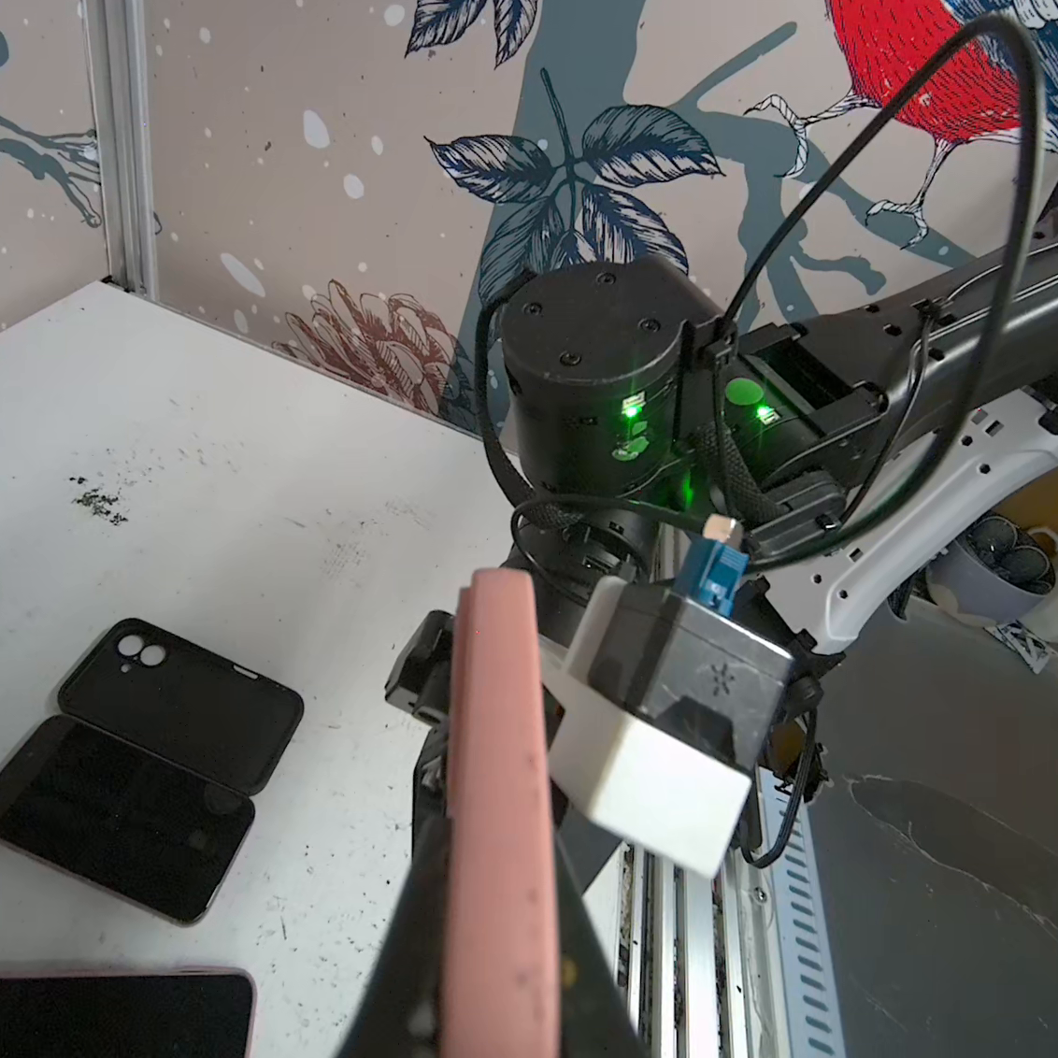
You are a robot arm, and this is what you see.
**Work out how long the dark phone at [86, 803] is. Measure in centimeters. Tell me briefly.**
14.6 cm, roughly.

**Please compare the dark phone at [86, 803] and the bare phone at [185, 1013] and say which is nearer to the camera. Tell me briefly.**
The bare phone is the nearer one.

